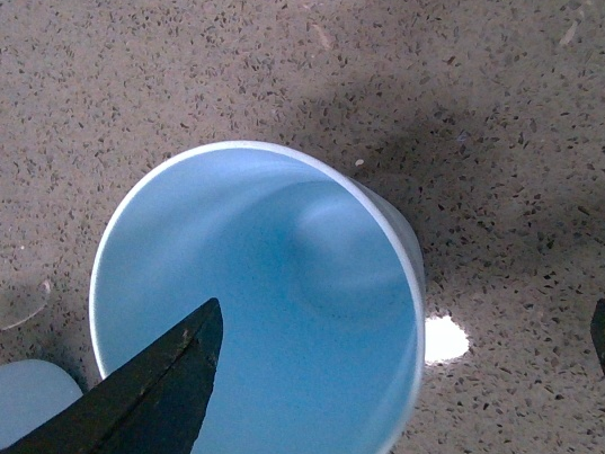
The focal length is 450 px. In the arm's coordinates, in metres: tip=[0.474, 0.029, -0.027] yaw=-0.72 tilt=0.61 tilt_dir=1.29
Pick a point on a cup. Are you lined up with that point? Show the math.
Cup: at (309, 260)
Spot straight below the gripper: (433, 274)
Error right in the image ≈ -0.047 m
Error up in the image ≈ 0.002 m
Image right, in the arm's axes = (cos(yaw), sin(yaw)) = (cos(-0.72), sin(-0.72)) = (0.752, -0.659)
Image up, in the arm's axes = (-sin(yaw), cos(yaw)) = (0.659, 0.752)
Move = error right × image right + error up × image up = -0.047 × (0.752, -0.659) + 0.002 × (0.659, 0.752) = (-0.034, 0.032) m
Target = tip + move = (0.474, 0.029) + (-0.034, 0.032) = (0.440, 0.061) m
Distance to move = √((-0.034)² + 0.032²) = 0.047 m
Lined up (within 0.02 m)? 0.047 ≥ 0.02, so no
